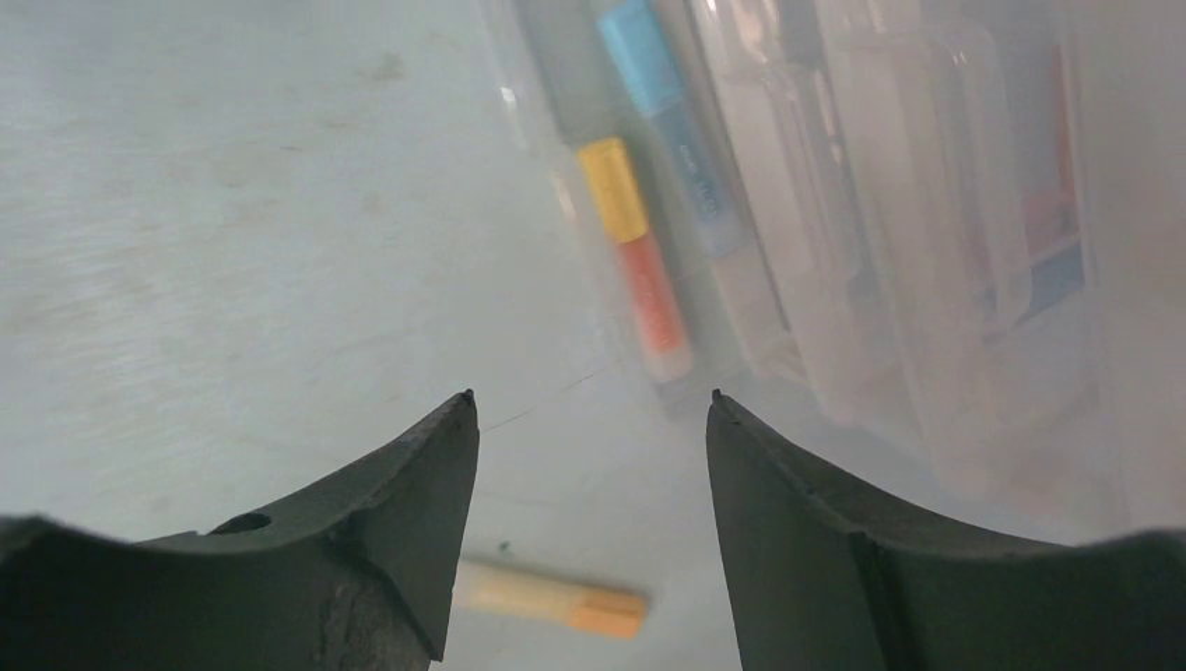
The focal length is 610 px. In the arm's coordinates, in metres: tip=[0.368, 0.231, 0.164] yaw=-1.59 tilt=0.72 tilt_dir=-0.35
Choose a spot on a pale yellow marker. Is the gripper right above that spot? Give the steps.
Pale yellow marker: pixel (491, 590)
Going straight down, the gripper lands at: (507, 306)
Gap right in the picture ≈ -0.014 m
Gap up in the picture ≈ -0.150 m
Picture right, in the arm's axes = (cos(yaw), sin(yaw)) = (cos(-1.59), sin(-1.59)) = (-0.019, -1.000)
Picture up, in the arm's axes = (-sin(yaw), cos(yaw)) = (1.000, -0.019)
Move = gap right · picture right + gap up · picture up = -0.014 · (-0.019, -1.000) + (-0.150) · (1.000, -0.019) = (-0.150, 0.017) m
Goal = tip + move = (0.368, 0.231) + (-0.150, 0.017) = (0.218, 0.248) m
Distance to move = √((-0.150)² + 0.017²) = 0.151 m
Lined up (within 0.02 m)? 0.151 ≥ 0.02, so no
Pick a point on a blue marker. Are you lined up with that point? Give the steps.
Blue marker: pixel (631, 34)
Going straight down, the gripper lands at: (507, 306)
Gap right in the picture ≈ 0.051 m
Gap up in the picture ≈ 0.117 m
Picture right, in the arm's axes = (cos(yaw), sin(yaw)) = (cos(-1.59), sin(-1.59)) = (-0.019, -1.000)
Picture up, in the arm's axes = (-sin(yaw), cos(yaw)) = (1.000, -0.019)
Move = gap right · picture right + gap up · picture up = 0.051 · (-0.019, -1.000) + 0.117 · (1.000, -0.019) = (0.116, -0.053) m
Goal = tip + move = (0.368, 0.231) + (0.116, -0.053) = (0.484, 0.178) m
Distance to move = √(0.116² + (-0.053)²) = 0.128 m
Lined up (within 0.02 m)? 0.128 ≥ 0.02, so no
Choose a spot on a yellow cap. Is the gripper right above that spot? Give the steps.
Yellow cap: pixel (603, 157)
Going straight down, the gripper lands at: (507, 306)
Gap right in the picture ≈ 0.040 m
Gap up in the picture ≈ 0.068 m
Picture right, in the arm's axes = (cos(yaw), sin(yaw)) = (cos(-1.59), sin(-1.59)) = (-0.019, -1.000)
Picture up, in the arm's axes = (-sin(yaw), cos(yaw)) = (1.000, -0.019)
Move = gap right · picture right + gap up · picture up = 0.040 · (-0.019, -1.000) + 0.068 · (1.000, -0.019) = (0.067, -0.041) m
Goal = tip + move = (0.368, 0.231) + (0.067, -0.041) = (0.435, 0.190) m
Distance to move = √(0.067² + (-0.041)²) = 0.079 m
Lined up (within 0.02 m)? 0.079 ≥ 0.02, so no
